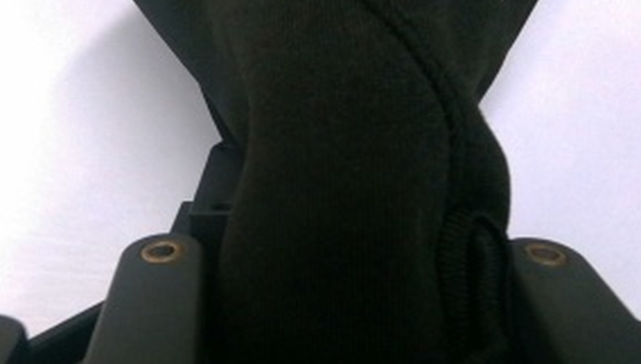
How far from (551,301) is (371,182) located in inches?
1.20

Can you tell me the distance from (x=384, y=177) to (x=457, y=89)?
0.79 inches

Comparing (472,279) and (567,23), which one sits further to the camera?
(567,23)

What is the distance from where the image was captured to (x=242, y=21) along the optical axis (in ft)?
0.25

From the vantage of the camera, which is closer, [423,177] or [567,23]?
[423,177]

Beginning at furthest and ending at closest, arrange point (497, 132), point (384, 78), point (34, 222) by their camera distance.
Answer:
point (497, 132)
point (34, 222)
point (384, 78)

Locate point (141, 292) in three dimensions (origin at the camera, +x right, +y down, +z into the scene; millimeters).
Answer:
(-26, 16, 69)

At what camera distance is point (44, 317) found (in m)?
0.12

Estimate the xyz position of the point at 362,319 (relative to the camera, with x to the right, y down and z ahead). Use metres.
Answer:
(0.006, 0.020, 0.070)

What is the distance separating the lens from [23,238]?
126mm

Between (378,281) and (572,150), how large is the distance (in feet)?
0.35

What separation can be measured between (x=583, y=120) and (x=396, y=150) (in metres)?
0.11

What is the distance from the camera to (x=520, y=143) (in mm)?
148

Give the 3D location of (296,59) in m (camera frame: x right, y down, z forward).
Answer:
(-0.004, -0.018, 0.073)

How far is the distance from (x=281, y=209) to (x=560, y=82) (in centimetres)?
12.0

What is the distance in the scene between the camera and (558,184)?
0.483 ft

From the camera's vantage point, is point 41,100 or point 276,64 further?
point 41,100

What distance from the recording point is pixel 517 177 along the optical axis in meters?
0.15

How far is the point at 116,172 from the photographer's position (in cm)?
13.4

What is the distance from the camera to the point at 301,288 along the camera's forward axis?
0.232 ft

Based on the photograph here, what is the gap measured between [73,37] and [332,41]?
10.4cm

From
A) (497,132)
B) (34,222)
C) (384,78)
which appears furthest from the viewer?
(497,132)

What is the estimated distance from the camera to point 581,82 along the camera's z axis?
0.16 metres
